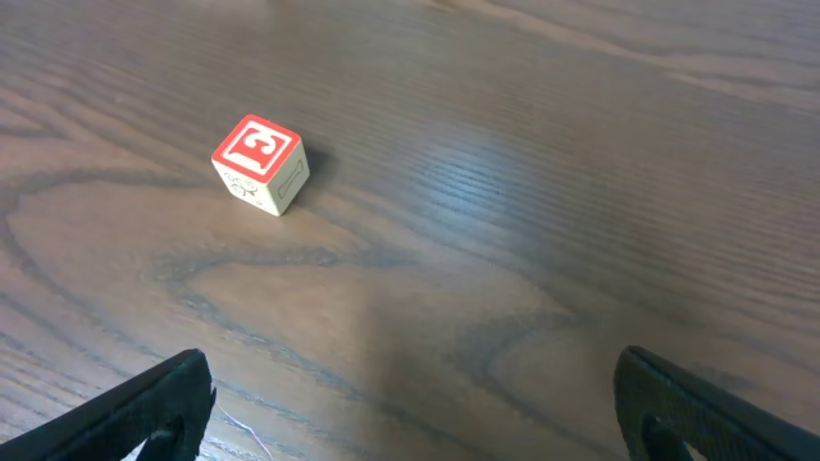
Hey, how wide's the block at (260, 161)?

3.9 cm.

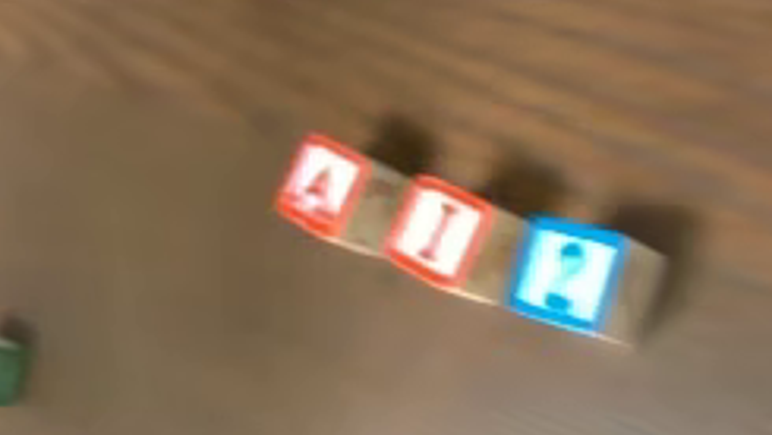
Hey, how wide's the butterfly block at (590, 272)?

3.0 cm.

